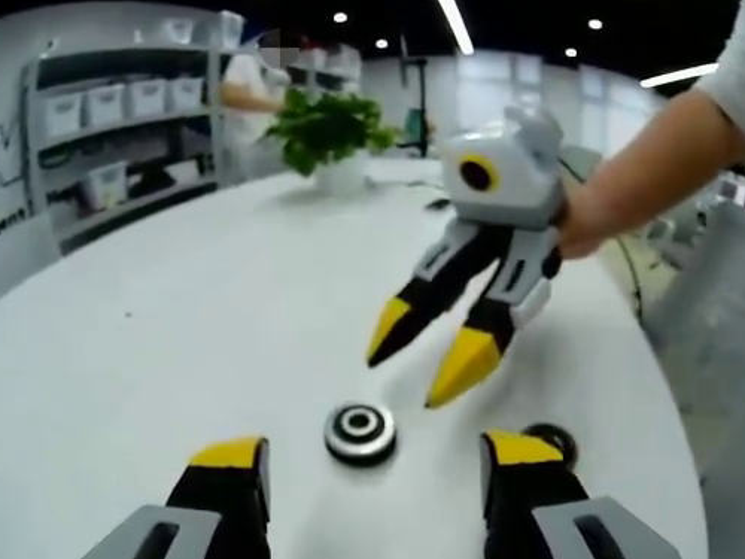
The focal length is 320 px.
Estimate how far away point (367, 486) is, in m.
0.15
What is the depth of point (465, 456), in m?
0.17
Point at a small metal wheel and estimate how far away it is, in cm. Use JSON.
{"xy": [358, 431], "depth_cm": 16.5}
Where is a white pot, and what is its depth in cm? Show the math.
Pixel: (341, 178)
Opposite edges: (317, 187), (365, 171)
Size in the image = sqrt((365 - 317)^2 + (187 - 171)^2) = 51 px
Actual size ≈ 13.6 cm
Depth = focal length * actual size / size in the image = 320 * 13.6 / 51 = 85.3 cm
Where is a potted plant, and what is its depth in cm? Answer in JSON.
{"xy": [328, 134], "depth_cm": 70.4}
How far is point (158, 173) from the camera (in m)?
1.85
